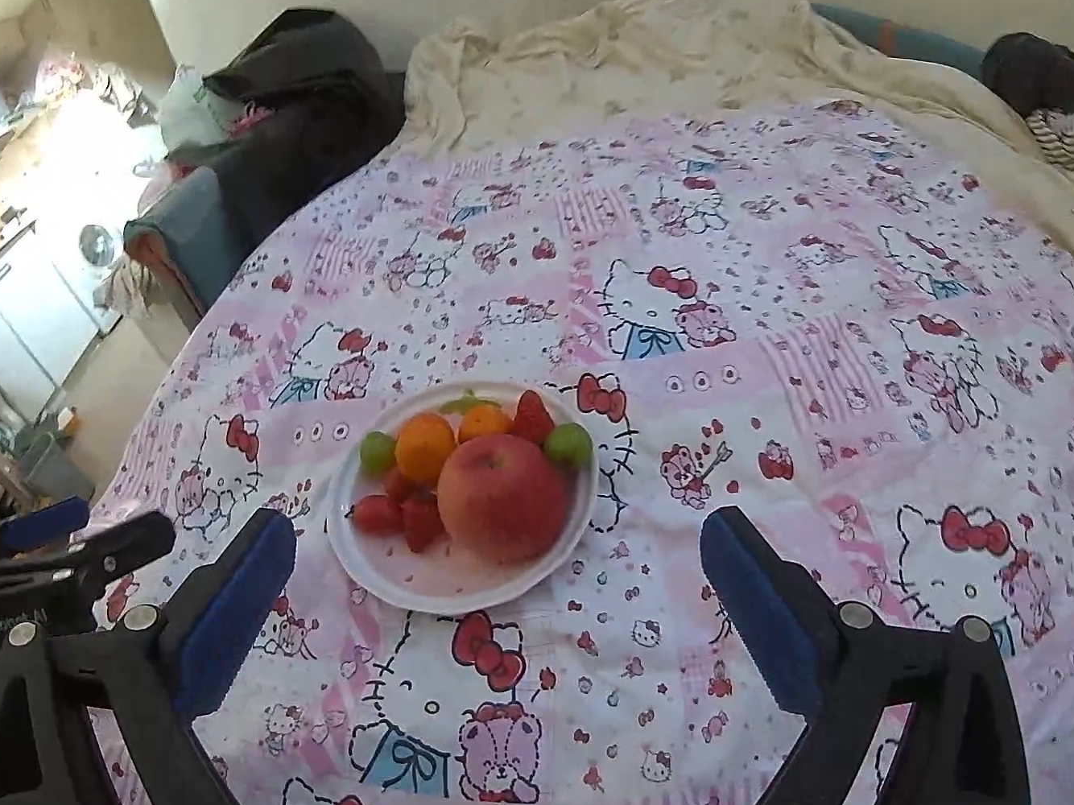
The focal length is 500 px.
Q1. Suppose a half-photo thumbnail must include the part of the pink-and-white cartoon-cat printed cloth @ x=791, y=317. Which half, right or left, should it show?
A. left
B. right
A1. B.

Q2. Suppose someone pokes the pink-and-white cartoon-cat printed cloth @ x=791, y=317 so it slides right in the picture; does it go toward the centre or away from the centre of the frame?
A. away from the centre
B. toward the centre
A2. A.

